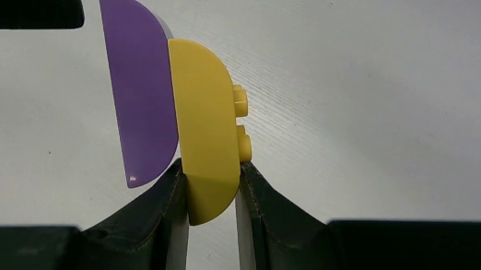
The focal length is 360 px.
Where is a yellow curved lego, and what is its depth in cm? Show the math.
Position in the image: (208, 102)
Edges: (205, 48), (223, 210)
Apparent span = sqrt((223 - 205)^2 + (210 - 48)^2) = 163 px
Real span: about 5.5 cm
Distance from the camera = focal length * real span / apparent span = 360 * 5.5 / 163 = 12.1 cm
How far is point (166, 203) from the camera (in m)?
0.096
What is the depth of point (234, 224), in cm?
31.7
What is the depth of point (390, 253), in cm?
3.2
